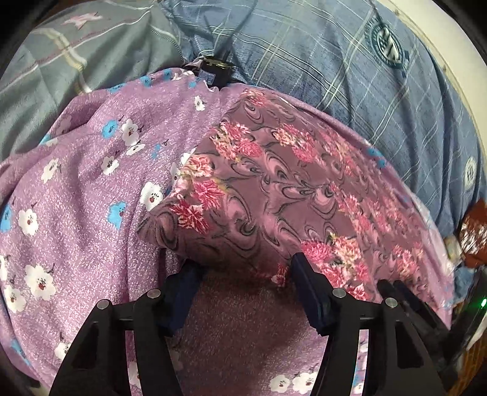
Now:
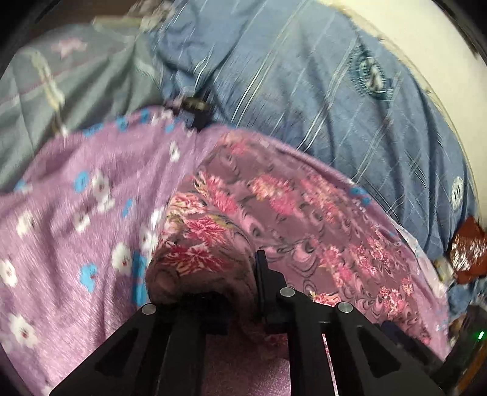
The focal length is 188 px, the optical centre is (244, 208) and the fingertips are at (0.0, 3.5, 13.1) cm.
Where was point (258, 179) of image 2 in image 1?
[281, 128]
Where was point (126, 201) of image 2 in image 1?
[154, 145]
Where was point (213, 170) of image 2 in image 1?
[238, 118]
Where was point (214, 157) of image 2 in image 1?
[238, 107]
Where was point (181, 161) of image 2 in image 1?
[207, 112]
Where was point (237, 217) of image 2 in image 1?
[262, 160]
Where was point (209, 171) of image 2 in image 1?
[234, 119]
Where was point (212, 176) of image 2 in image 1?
[237, 124]
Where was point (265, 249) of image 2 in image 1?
[289, 190]
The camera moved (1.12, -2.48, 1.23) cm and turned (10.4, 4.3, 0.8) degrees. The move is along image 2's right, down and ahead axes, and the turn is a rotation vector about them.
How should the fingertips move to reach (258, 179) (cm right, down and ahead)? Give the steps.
Same point in image 1: (281, 128)
Lens distortion: too large to triangulate
Estimated depth ≈ 20.2 cm
Right of the camera = (x − centre x) × depth ÷ focal length = (258 − 244) × 20.2 ÷ 188 = 1.5 cm
Down from the camera = (y − centre y) × depth ÷ focal length = (179 − 208) × 20.2 ÷ 188 = -3.1 cm
Offset = (right, down, depth) − fingertips = (1.5, -3.1, 20.2) − (0.0, 3.5, 13.1) = (1.5, -6.6, 7.1) cm
Between the fingers? no
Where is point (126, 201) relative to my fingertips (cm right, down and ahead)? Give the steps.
Same point in image 1: (154, 145)
Lens distortion: too large to triangulate
Estimated depth ≈ 14.4 cm
Right of the camera ≈ -10.6 cm
Down from the camera ≈ -0.6 cm
Offset = (right, down, depth) − fingertips = (-10.6, -0.6, 14.4) − (0.0, 3.5, 13.1) = (-10.6, -4.1, 1.3) cm
Between the fingers? no
